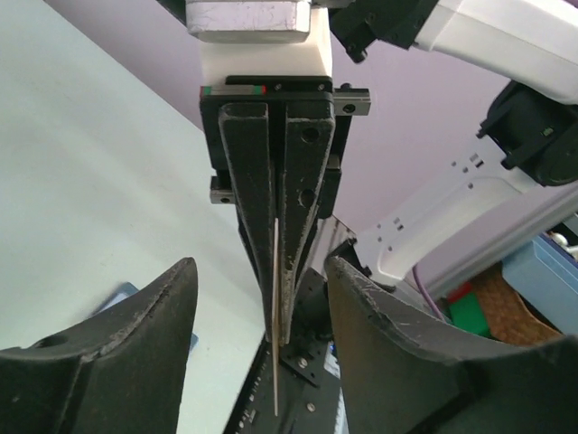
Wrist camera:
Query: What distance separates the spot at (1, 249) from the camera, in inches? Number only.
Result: 14.3
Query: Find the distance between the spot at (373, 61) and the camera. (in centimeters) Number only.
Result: 68.3
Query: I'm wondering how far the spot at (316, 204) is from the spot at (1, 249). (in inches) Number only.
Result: 13.3
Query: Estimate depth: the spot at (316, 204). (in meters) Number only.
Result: 0.214
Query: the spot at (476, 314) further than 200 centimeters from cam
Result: No.
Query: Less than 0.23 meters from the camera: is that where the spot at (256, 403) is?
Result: No.
